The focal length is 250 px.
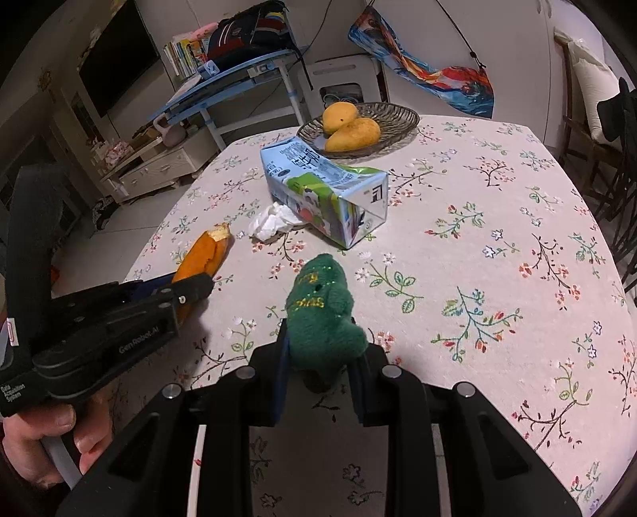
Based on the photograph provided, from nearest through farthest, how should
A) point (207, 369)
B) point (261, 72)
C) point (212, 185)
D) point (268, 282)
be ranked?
point (207, 369) → point (268, 282) → point (212, 185) → point (261, 72)

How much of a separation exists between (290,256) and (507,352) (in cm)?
15.3

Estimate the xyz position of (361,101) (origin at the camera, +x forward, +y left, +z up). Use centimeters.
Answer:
(89.3, -19.0, 73.3)

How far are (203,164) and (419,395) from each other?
163.8 centimetres

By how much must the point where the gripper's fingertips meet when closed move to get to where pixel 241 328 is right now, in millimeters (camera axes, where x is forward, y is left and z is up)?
(20, 51, -3)

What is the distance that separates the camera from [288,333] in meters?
0.10

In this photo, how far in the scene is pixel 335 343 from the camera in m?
0.09

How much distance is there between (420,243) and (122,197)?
2.75m

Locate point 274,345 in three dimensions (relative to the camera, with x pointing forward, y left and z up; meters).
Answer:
(0.091, 0.017, -0.031)

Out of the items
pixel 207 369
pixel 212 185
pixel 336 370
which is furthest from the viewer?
pixel 212 185

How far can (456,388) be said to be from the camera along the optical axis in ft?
0.21

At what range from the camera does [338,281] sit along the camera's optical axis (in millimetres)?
110

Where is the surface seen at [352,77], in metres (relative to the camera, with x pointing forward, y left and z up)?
(0.801, -0.141, 0.801)

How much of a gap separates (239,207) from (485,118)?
3.407 feet

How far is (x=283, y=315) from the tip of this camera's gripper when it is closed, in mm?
30

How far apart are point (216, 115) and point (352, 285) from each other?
1.60 m

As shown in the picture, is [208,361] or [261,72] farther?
[261,72]

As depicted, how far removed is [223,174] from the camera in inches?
11.83

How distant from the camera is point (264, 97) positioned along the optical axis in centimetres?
111.3

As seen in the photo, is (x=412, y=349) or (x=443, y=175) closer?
(x=412, y=349)

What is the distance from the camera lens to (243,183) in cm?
26.7

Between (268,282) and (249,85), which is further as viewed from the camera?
(249,85)

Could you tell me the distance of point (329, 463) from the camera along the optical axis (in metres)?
0.09

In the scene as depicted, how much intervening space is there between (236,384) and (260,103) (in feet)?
4.88

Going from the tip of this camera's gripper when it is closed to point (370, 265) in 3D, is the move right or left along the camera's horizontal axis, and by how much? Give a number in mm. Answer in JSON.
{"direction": "right", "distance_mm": 31}

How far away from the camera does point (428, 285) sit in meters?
0.13

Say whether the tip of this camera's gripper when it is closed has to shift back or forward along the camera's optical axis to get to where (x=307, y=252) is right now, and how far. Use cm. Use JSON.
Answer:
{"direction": "forward", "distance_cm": 4.5}
